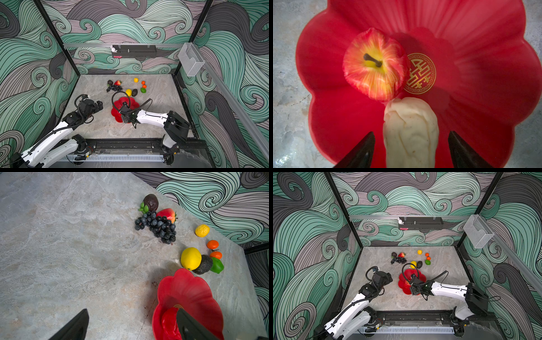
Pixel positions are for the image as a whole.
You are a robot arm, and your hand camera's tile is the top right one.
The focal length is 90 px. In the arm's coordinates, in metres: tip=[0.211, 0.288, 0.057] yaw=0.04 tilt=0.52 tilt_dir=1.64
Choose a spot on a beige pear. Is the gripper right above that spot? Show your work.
Beige pear: pixel (408, 116)
Where the gripper would land: (410, 136)
Error right in the picture ≈ -0.001 m
Error up in the picture ≈ 0.022 m
Picture right, in the arm's axes = (cos(yaw), sin(yaw)) = (cos(0.04), sin(0.04)) = (0.999, 0.040)
Picture up, in the arm's axes = (-sin(yaw), cos(yaw)) = (-0.040, 0.999)
Move = error right × picture right + error up × picture up = -0.001 × (0.999, 0.040) + 0.022 × (-0.040, 0.999) = (-0.002, 0.022) m
Goal = tip + move = (0.211, 0.288) + (-0.002, 0.022) = (0.209, 0.310) m
Distance to move = √((-0.002)² + 0.022²) = 0.022 m
Lined up (within 0.02 m)? 0.022 ≥ 0.02, so no
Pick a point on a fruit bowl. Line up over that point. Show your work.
Fruit bowl: pixel (477, 43)
Where the gripper would land: (410, 136)
Error right in the picture ≈ 0.092 m
Error up in the picture ≈ 0.103 m
Picture right, in the arm's axes = (cos(yaw), sin(yaw)) = (cos(0.04), sin(0.04)) = (0.999, 0.040)
Picture up, in the arm's axes = (-sin(yaw), cos(yaw)) = (-0.040, 0.999)
Move = error right × picture right + error up × picture up = 0.092 × (0.999, 0.040) + 0.103 × (-0.040, 0.999) = (0.088, 0.107) m
Goal = tip + move = (0.211, 0.288) + (0.088, 0.107) = (0.299, 0.395) m
Distance to move = √(0.088² + 0.107²) = 0.139 m
Already lined up (within 0.02 m)? 0.139 ≥ 0.02, so no
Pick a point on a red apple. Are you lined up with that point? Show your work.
Red apple: pixel (375, 65)
Where the gripper would land: (410, 136)
Error right in the picture ≈ -0.029 m
Error up in the picture ≈ 0.064 m
Picture right, in the arm's axes = (cos(yaw), sin(yaw)) = (cos(0.04), sin(0.04)) = (0.999, 0.040)
Picture up, in the arm's axes = (-sin(yaw), cos(yaw)) = (-0.040, 0.999)
Move = error right × picture right + error up × picture up = -0.029 × (0.999, 0.040) + 0.064 × (-0.040, 0.999) = (-0.032, 0.063) m
Goal = tip + move = (0.211, 0.288) + (-0.032, 0.063) = (0.179, 0.351) m
Distance to move = √((-0.032)² + 0.063²) = 0.071 m
Lined up (within 0.02 m)? 0.071 ≥ 0.02, so no
